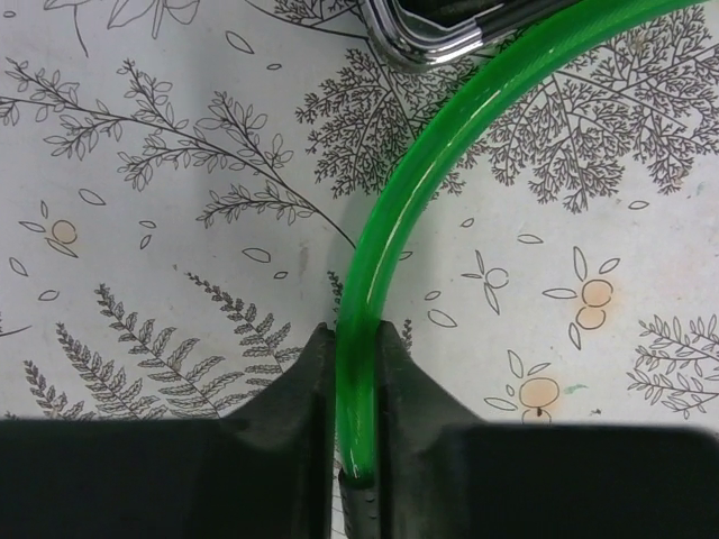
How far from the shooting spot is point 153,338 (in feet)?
0.501

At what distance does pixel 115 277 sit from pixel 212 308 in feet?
0.102

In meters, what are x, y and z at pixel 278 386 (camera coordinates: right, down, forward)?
(-0.016, 0.023, 0.095)

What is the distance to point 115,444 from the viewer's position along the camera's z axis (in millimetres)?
33

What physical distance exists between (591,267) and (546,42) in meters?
0.066

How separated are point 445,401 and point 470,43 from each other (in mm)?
72

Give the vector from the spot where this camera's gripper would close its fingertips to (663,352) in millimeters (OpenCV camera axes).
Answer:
(98, 6, 4)

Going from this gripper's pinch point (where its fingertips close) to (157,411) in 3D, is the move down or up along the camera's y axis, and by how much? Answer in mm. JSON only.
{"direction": "down", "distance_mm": 27}

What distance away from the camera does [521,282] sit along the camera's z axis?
148 mm

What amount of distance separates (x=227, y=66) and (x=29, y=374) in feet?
0.382

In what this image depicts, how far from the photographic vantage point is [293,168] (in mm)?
141

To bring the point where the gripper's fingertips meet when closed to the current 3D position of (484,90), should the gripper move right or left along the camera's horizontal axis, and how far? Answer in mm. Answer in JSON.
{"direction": "right", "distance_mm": 34}

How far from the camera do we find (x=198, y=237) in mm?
145

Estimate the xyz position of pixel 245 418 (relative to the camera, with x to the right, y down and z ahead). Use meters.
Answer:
(-0.018, 0.024, 0.078)

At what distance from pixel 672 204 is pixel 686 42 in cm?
4.4

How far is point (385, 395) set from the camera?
91 millimetres

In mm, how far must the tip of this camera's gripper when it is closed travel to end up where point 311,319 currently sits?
15

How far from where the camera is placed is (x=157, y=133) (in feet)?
0.454

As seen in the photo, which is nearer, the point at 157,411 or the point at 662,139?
the point at 662,139

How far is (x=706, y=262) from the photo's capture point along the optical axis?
146 mm

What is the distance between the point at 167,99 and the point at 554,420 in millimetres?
155

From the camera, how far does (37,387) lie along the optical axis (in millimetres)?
157

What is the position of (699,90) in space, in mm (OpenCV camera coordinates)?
(95, -50, 135)
